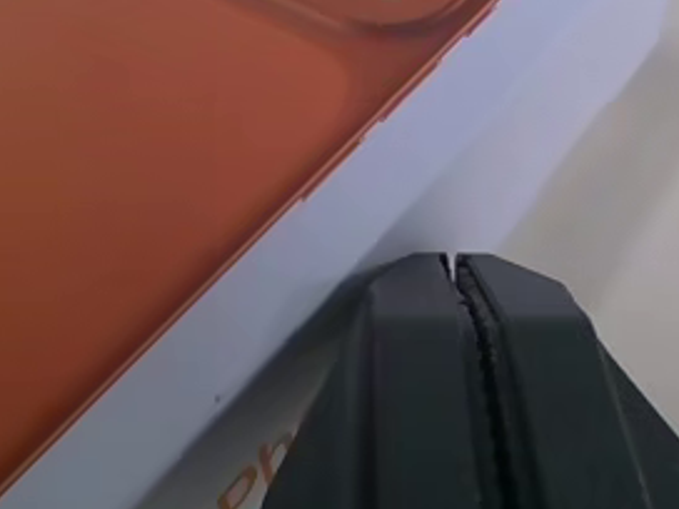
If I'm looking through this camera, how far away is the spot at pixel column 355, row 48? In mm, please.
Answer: 105 mm.
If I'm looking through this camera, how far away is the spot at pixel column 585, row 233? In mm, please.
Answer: 145 mm.
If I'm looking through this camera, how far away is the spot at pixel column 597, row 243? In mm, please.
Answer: 144 mm.
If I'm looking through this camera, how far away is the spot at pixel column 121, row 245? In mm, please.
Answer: 90 mm.
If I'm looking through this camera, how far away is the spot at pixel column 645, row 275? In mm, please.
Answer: 142 mm.
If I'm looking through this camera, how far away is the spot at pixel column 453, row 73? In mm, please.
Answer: 102 mm.
